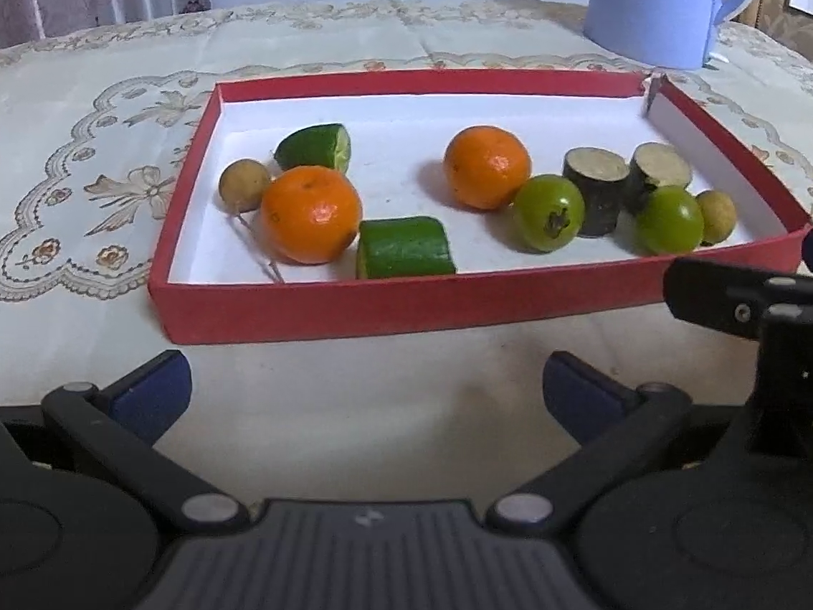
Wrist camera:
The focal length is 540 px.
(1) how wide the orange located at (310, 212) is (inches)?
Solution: Best guess: 1.7 inches.
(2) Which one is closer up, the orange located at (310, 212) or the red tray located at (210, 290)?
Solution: the red tray
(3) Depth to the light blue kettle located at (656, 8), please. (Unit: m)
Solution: I'd estimate 0.464 metres.
